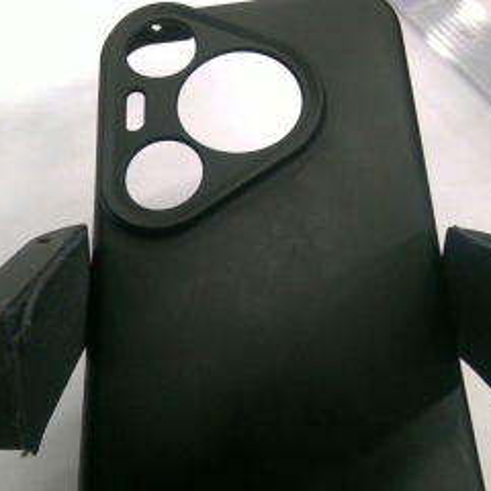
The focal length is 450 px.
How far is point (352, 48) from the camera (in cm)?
10.1
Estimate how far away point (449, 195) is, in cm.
24.6
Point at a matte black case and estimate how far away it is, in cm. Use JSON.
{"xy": [275, 365], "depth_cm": 8.5}
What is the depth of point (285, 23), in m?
0.104
